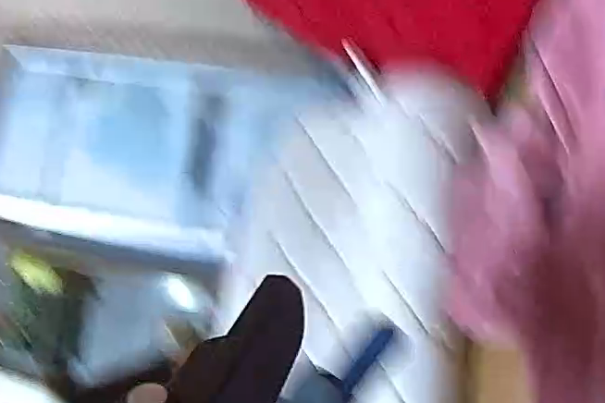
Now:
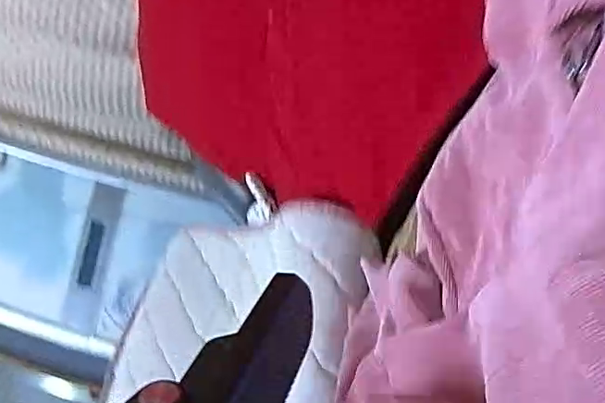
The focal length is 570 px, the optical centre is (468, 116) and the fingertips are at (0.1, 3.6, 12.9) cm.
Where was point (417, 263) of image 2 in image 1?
[532, 122]
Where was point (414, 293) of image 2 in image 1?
[527, 159]
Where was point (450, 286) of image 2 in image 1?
[570, 146]
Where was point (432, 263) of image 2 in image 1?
[550, 121]
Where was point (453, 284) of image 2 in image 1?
[573, 143]
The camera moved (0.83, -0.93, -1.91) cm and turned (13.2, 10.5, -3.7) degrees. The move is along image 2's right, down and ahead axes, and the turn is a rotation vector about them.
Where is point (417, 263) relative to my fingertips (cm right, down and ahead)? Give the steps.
Same point in image 1: (532, 122)
Lens distortion: too large to triangulate
Depth by eye: about 35.7 cm
Right of the camera: about -3.2 cm
Down from the camera: about 9.4 cm
Offset = (right, down, depth) - fingertips = (-3.2, 9.4, 35.7) - (0.1, 3.6, 12.9) = (-3.3, 5.8, 22.8) cm
Between the fingers? no
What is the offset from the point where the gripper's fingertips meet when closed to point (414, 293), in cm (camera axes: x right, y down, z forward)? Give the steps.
Same point in image 1: (527, 159)
Lens distortion: small
With the camera's turn undone = (527, 159) rotated by (-13.2, -10.5, 3.7) degrees = (415, 296)
Parallax in y = 296 - 293 = 3 px, too small to triangulate
Depth by eye: about 34.1 cm
Right of the camera: about -3.3 cm
Down from the camera: about 11.0 cm
Offset = (right, down, depth) - fingertips = (-3.3, 11.0, 34.1) - (0.1, 3.6, 12.9) = (-3.4, 7.4, 21.2) cm
Between the fingers? no
